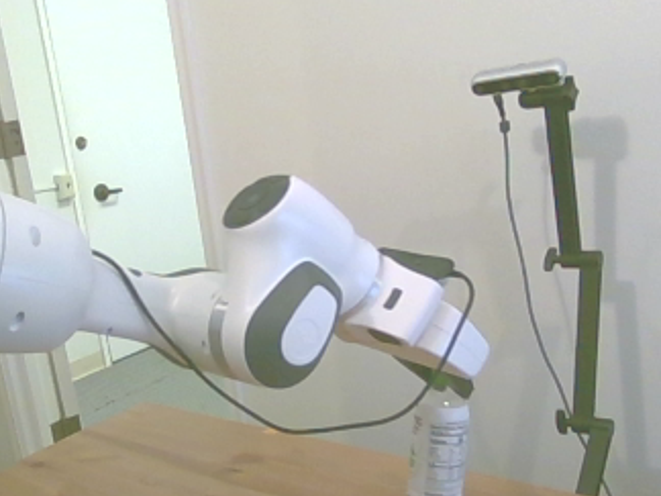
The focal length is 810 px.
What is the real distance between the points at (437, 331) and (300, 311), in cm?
13.8
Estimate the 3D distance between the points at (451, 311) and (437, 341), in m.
0.03
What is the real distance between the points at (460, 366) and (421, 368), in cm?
13.4
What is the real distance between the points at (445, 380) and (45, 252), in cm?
46.3
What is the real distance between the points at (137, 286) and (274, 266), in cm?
12.6
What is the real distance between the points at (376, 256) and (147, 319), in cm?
21.3
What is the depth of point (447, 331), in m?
0.72
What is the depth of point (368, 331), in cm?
73.0
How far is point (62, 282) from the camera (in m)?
0.53
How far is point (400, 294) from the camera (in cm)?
72.0
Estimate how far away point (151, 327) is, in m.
0.72
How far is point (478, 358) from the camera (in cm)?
73.5
